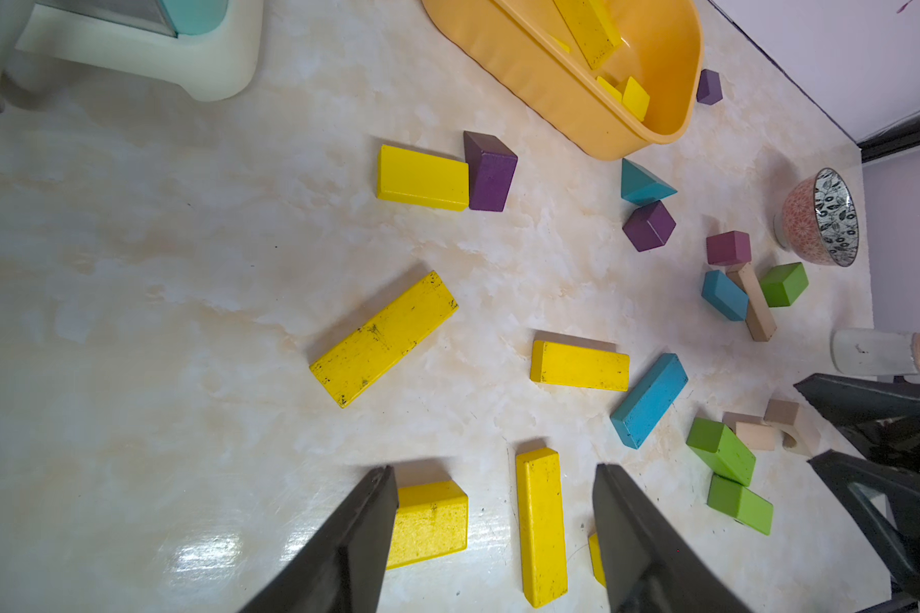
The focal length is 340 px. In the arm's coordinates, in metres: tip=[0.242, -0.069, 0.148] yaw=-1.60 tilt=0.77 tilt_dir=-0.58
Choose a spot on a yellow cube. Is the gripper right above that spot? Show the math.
Yellow cube: pixel (432, 516)
Going straight down, the gripper lands at: (394, 412)
Error right in the image ≈ 0.017 m
Error up in the image ≈ -0.051 m
Image right, in the arm's axes = (cos(yaw), sin(yaw)) = (cos(-1.60), sin(-1.60)) = (-0.029, -1.000)
Image up, in the arm's axes = (-sin(yaw), cos(yaw)) = (1.000, -0.029)
Move = error right × image right + error up × image up = 0.017 × (-0.029, -1.000) + (-0.051) × (1.000, -0.029) = (-0.051, -0.016) m
Target = tip + move = (0.242, -0.069) + (-0.051, -0.016) = (0.191, -0.085) m
Length of the move = √((-0.051)² + (-0.016)²) = 0.053 m
Lined up (within 0.02 m)? 0.053 ≥ 0.02, so no
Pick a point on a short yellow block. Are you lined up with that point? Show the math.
Short yellow block: pixel (377, 346)
Going straight down, the gripper lands at: (394, 412)
Error right in the image ≈ -0.015 m
Error up in the image ≈ 0.039 m
Image right, in the arm's axes = (cos(yaw), sin(yaw)) = (cos(-1.60), sin(-1.60)) = (-0.029, -1.000)
Image up, in the arm's axes = (-sin(yaw), cos(yaw)) = (1.000, -0.029)
Move = error right × image right + error up × image up = -0.015 × (-0.029, -1.000) + 0.039 × (1.000, -0.029) = (0.039, 0.014) m
Target = tip + move = (0.242, -0.069) + (0.039, 0.014) = (0.281, -0.055) m
Length of the move = √(0.039² + 0.014²) = 0.041 m
Lined up (within 0.02 m)? 0.041 ≥ 0.02, so no
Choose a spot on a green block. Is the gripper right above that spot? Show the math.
Green block: pixel (714, 441)
Going straight down, the gripper lands at: (394, 412)
Error right in the image ≈ 0.291 m
Error up in the image ≈ -0.044 m
Image right, in the arm's axes = (cos(yaw), sin(yaw)) = (cos(-1.60), sin(-1.60)) = (-0.029, -1.000)
Image up, in the arm's axes = (-sin(yaw), cos(yaw)) = (1.000, -0.029)
Move = error right × image right + error up × image up = 0.291 × (-0.029, -1.000) + (-0.044) × (1.000, -0.029) = (-0.052, -0.290) m
Target = tip + move = (0.242, -0.069) + (-0.052, -0.290) = (0.190, -0.359) m
Length of the move = √((-0.052)² + (-0.290)²) = 0.295 m
Lined up (within 0.02 m)? 0.295 ≥ 0.02, so no
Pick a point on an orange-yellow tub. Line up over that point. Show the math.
Orange-yellow tub: pixel (510, 32)
Going straight down, the gripper lands at: (394, 412)
Error right in the image ≈ 0.056 m
Error up in the image ≈ 0.235 m
Image right, in the arm's axes = (cos(yaw), sin(yaw)) = (cos(-1.60), sin(-1.60)) = (-0.029, -1.000)
Image up, in the arm's axes = (-sin(yaw), cos(yaw)) = (1.000, -0.029)
Move = error right × image right + error up × image up = 0.056 × (-0.029, -1.000) + 0.235 × (1.000, -0.029) = (0.233, -0.063) m
Target = tip + move = (0.242, -0.069) + (0.233, -0.063) = (0.475, -0.132) m
Length of the move = √(0.233² + (-0.063)²) = 0.241 m
Lined up already (within 0.02 m)? 0.241 ≥ 0.02, so no
